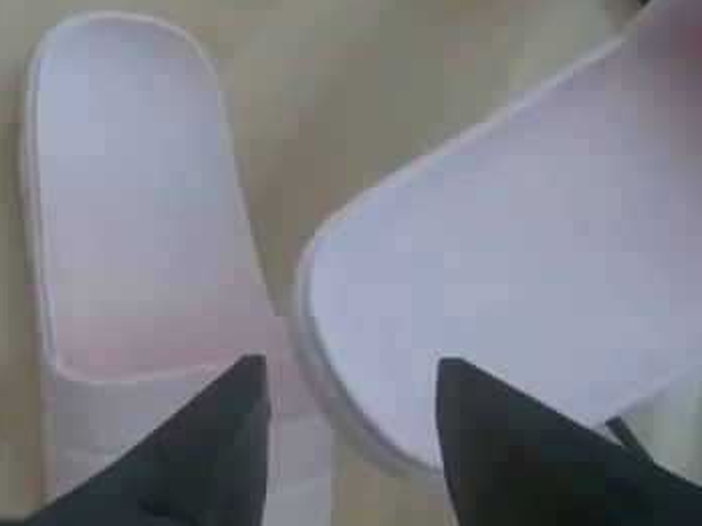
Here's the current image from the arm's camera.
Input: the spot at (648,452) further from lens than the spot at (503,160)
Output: Yes.
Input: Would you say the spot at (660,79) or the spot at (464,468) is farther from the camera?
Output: spot at (660,79)
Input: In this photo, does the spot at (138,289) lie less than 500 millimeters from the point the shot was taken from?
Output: Yes.
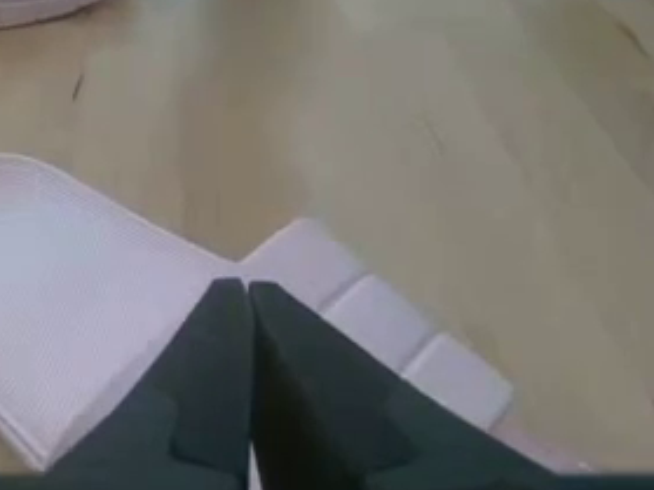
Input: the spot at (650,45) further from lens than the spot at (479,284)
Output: Yes.
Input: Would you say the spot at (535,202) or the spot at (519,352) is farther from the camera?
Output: spot at (535,202)
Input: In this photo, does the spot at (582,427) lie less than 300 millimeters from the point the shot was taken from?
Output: Yes.
